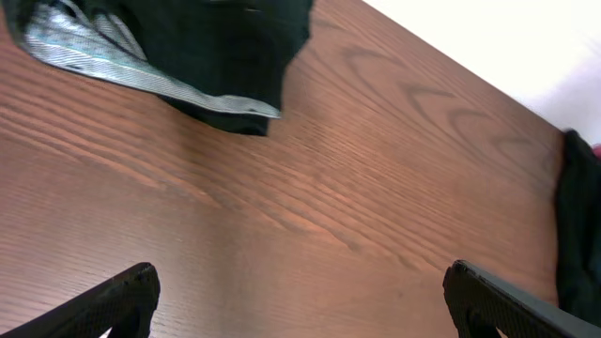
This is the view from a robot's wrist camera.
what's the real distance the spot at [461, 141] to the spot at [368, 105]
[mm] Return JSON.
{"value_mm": 180}
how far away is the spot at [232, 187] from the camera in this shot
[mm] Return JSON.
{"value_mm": 331}
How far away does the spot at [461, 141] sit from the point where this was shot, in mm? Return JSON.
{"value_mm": 486}
